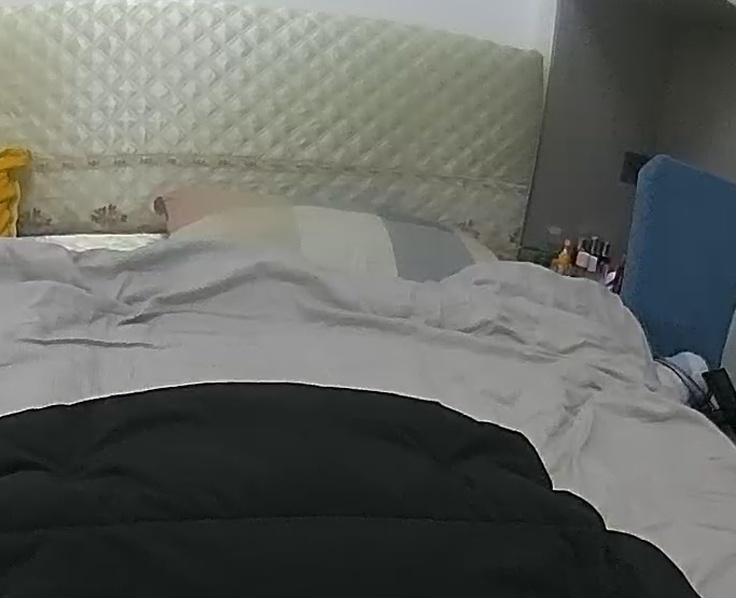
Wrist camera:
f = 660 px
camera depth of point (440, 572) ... 32 centimetres.
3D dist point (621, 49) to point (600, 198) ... 42 centimetres.
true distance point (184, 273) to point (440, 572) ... 72 centimetres.
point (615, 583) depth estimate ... 37 centimetres.
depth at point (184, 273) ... 94 centimetres.
